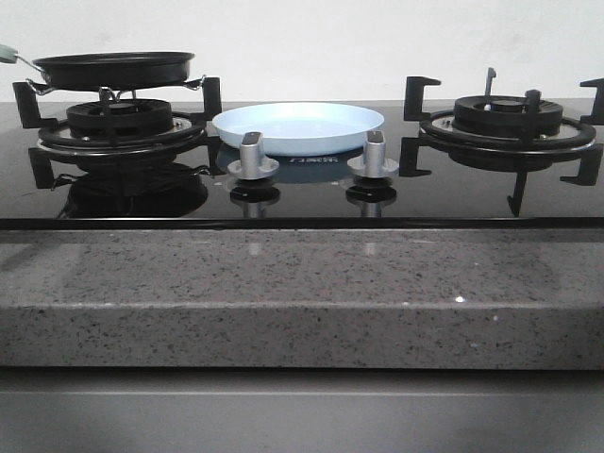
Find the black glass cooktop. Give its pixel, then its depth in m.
(307, 192), 0.852 m
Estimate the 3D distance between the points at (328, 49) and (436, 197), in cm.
32.0
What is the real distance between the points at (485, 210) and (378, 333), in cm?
69.2
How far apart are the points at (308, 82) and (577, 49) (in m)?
0.437
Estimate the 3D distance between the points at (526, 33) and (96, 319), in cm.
77.5
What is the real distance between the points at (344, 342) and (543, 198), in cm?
73.8
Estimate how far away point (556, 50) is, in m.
0.753
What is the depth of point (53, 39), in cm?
76.2
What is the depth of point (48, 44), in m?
0.765
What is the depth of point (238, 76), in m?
0.776
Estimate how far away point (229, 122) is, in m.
0.535
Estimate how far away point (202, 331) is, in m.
0.239
